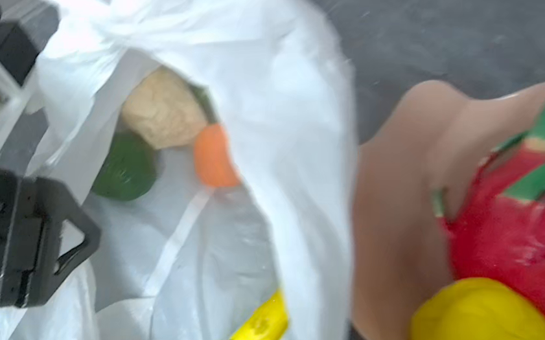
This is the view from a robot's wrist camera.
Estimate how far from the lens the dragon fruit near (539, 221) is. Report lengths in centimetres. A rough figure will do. around 34 centimetres
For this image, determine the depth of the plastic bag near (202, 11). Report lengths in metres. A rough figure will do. around 0.18 metres
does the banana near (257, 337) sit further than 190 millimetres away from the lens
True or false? true
